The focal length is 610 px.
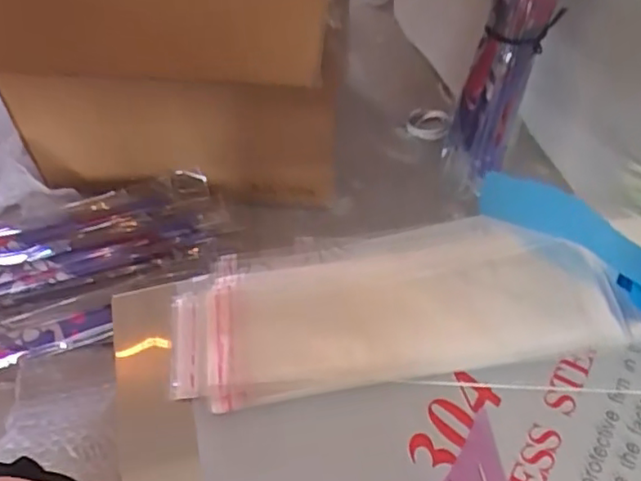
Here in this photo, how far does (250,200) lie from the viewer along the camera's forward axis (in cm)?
121.4

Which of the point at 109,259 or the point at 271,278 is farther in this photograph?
the point at 109,259

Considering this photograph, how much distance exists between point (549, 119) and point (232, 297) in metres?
0.875

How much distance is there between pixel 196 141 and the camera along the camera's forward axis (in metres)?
1.036

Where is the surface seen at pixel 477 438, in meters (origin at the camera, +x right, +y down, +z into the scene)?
(0.114, 0.144, 0.450)

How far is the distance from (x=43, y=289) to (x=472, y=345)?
2.657 ft

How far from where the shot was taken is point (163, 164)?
111.2 cm

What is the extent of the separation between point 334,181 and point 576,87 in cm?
46.9

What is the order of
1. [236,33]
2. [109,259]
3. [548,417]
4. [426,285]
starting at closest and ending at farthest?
[548,417], [426,285], [236,33], [109,259]

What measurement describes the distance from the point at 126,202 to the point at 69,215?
10.9 cm

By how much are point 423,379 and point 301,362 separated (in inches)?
3.68

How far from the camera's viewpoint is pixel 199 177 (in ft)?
3.640

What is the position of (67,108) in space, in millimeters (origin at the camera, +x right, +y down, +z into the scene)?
(-425, -222, 1003)

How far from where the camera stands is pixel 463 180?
121.0 centimetres

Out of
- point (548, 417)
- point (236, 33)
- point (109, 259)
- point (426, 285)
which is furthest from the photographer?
point (109, 259)

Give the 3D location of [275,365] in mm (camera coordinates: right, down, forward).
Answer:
(-35, 96, 469)

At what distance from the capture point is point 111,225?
1083 mm

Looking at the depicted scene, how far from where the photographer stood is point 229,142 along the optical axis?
1037 mm

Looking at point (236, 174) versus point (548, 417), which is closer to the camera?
point (548, 417)

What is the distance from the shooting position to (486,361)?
18.96 inches

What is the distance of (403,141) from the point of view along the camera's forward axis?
1.343m

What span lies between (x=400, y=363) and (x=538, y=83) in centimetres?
82.7

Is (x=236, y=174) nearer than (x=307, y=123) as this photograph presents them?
No
